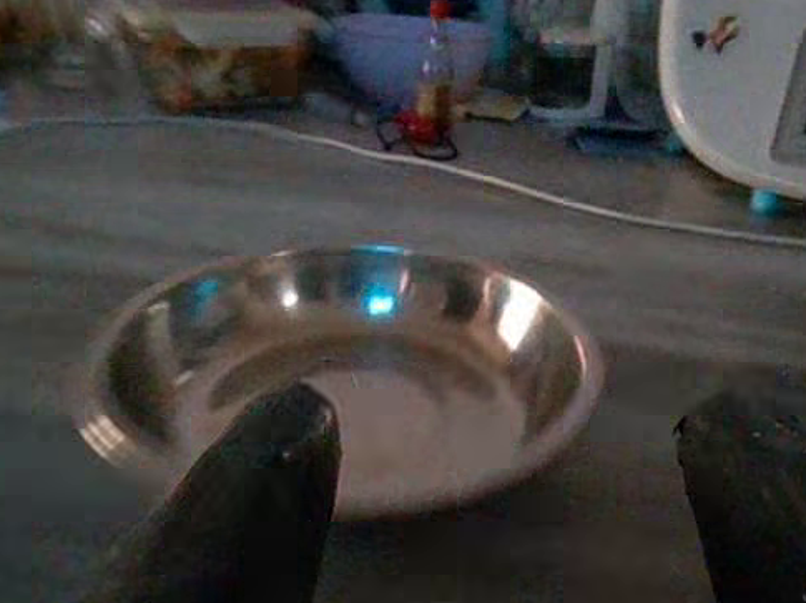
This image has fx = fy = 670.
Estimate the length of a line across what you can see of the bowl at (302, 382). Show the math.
Actual size ~ 13.2 cm
Endpoints: (82, 382), (602, 382)
Apparent size = 602 - 82 = 520 px
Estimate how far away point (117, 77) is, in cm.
58.2
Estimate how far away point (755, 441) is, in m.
0.080
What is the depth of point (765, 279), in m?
0.321
